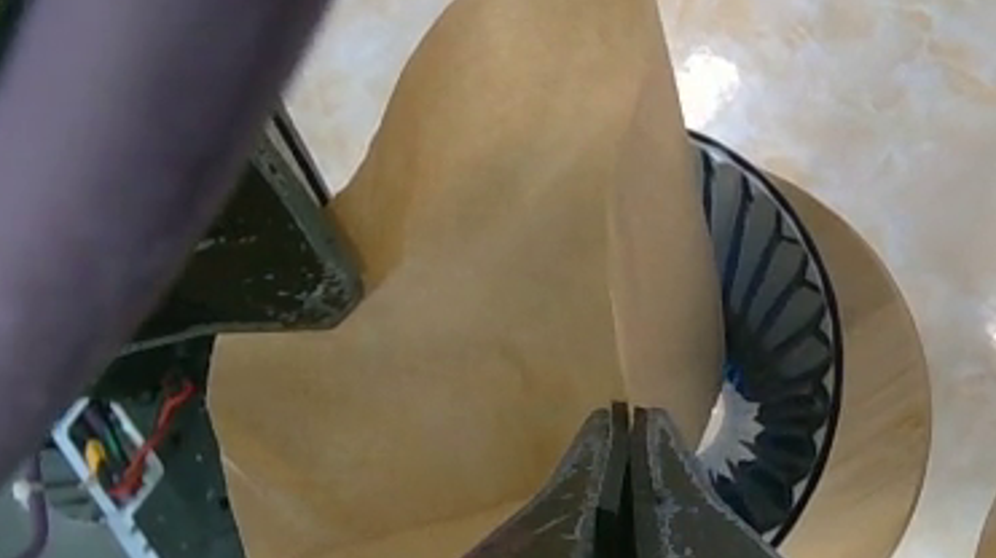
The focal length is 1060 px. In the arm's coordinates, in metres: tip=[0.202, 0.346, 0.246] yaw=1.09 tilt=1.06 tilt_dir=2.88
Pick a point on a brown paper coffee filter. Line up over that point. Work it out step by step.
Brown paper coffee filter: pixel (524, 218)
Going straight down, the gripper lands at: (756, 432)
Error right in the picture ≈ -0.030 m
Error up in the picture ≈ 0.038 m
Picture right, in the arm's axes = (cos(yaw), sin(yaw)) = (cos(1.09), sin(1.09)) = (0.462, 0.887)
Picture up, in the arm's axes = (-sin(yaw), cos(yaw)) = (-0.887, 0.462)
Move = error right × picture right + error up × picture up = -0.030 × (0.462, 0.887) + 0.038 × (-0.887, 0.462) = (-0.048, -0.009) m
Goal = tip + move = (0.202, 0.346) + (-0.048, -0.009) = (0.154, 0.337) m
Distance to move = √((-0.048)² + (-0.009)²) = 0.049 m
Lined up already (within 0.02 m)? 0.049 ≥ 0.02, so no
